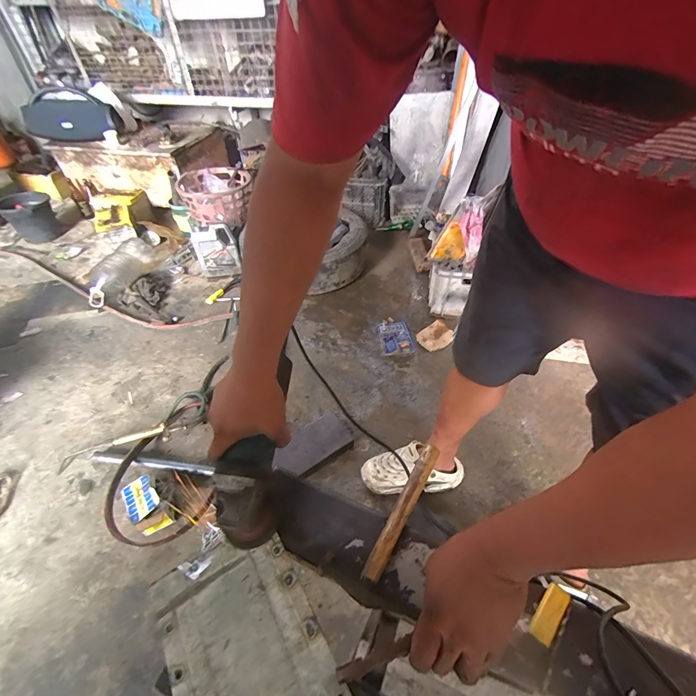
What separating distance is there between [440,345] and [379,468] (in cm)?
62.5

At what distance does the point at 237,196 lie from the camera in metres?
1.676

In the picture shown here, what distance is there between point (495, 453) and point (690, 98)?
1057 millimetres

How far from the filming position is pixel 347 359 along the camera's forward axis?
135.7 centimetres

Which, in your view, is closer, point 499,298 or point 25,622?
point 499,298

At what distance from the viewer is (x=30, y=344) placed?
1.364 metres

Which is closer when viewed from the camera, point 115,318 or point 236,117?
point 115,318

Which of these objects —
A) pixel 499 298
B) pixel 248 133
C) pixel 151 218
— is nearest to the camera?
pixel 499 298

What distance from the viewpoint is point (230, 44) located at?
2.146 m

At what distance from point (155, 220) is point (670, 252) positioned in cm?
232.5

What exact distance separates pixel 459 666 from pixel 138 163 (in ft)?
7.584

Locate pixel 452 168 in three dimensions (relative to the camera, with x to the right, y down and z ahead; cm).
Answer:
(60.3, -103.2, 194.0)

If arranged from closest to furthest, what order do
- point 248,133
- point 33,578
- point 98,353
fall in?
point 33,578, point 98,353, point 248,133

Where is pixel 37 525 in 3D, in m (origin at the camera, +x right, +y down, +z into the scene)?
(-0.855, 0.488, 0.926)

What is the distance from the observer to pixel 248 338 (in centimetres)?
40.3

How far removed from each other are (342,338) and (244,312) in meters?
1.047

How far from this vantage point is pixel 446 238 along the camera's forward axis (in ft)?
4.637

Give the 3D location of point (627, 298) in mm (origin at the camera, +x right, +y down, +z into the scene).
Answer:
(378, -67, 456)

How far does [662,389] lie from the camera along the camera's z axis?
47.1 centimetres

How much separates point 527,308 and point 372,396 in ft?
2.475

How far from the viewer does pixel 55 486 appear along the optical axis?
999mm

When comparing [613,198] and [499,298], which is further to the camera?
[499,298]

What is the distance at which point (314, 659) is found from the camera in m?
0.378
